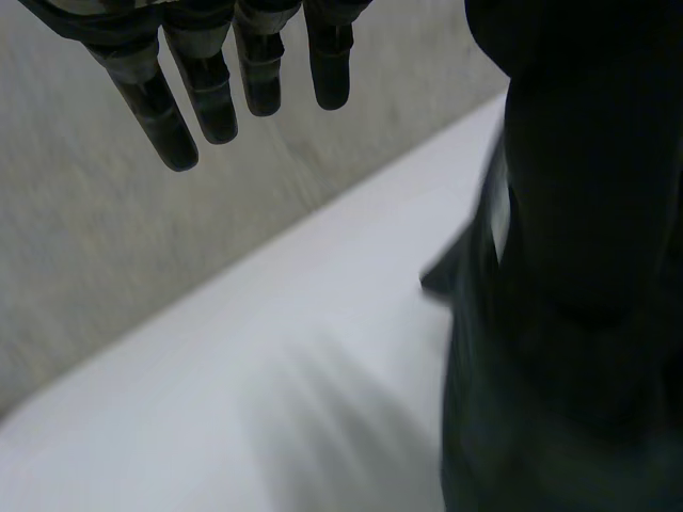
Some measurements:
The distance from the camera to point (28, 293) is 0.571 m.
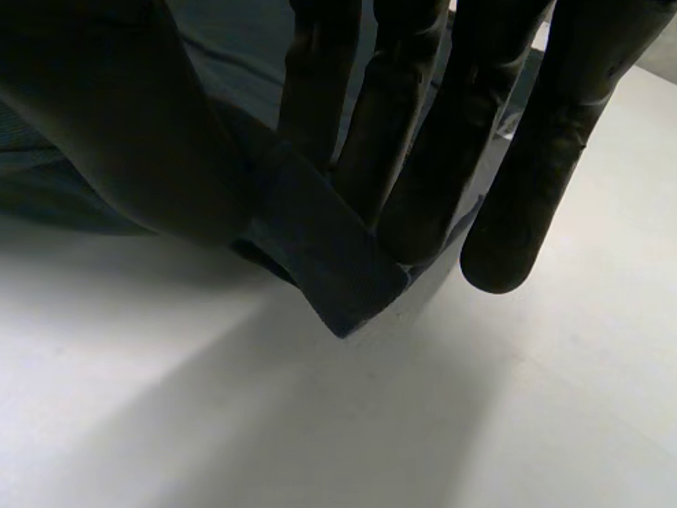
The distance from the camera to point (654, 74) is 0.614 m.
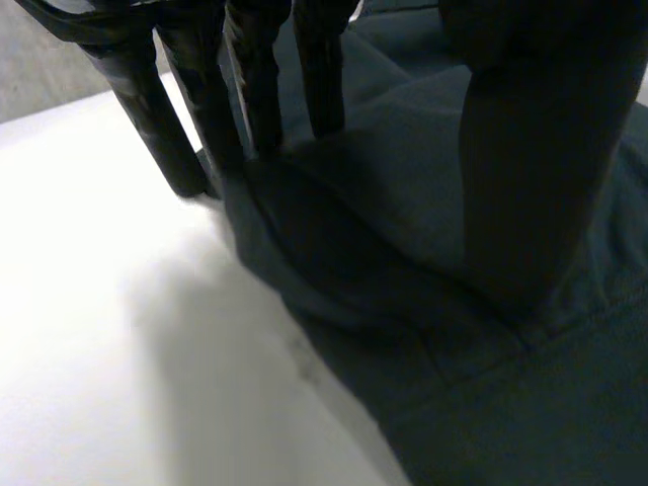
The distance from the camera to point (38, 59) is 0.580 m.
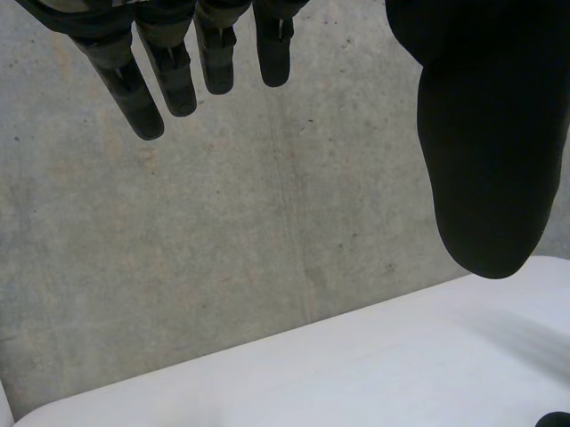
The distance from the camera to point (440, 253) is 0.838 m.
